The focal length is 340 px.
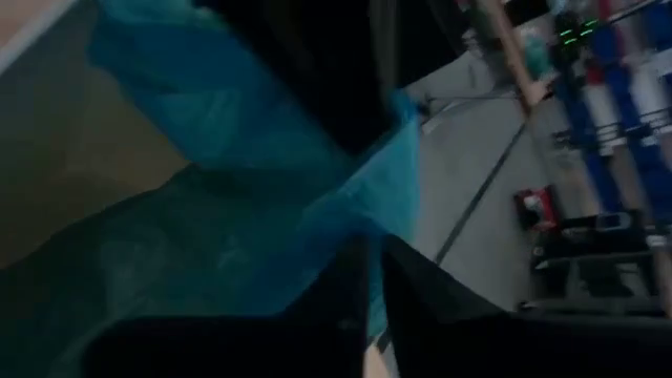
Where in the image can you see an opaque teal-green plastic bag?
[211, 242]

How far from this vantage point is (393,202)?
0.360ft

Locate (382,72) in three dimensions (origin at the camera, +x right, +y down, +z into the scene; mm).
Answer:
(13, -40, 115)

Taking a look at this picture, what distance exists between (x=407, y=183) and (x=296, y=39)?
0.196ft

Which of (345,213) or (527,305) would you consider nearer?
(345,213)

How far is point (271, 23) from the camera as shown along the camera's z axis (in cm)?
10.5

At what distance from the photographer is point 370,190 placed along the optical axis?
106 mm

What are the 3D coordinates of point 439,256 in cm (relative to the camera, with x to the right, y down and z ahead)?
(57.2, 41.2, 202.7)

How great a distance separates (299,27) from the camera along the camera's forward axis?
0.348 ft

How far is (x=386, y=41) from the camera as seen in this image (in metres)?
0.110

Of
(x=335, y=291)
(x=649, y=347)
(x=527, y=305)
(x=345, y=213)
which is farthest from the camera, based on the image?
(x=527, y=305)

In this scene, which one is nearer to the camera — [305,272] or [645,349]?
[645,349]

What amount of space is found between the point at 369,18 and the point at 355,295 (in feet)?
0.258

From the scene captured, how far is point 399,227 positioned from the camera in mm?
110

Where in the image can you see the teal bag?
[387, 211]

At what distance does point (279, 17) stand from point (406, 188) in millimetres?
68

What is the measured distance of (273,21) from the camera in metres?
0.105

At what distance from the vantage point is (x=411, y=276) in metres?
0.076

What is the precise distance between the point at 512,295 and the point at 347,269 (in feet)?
9.572
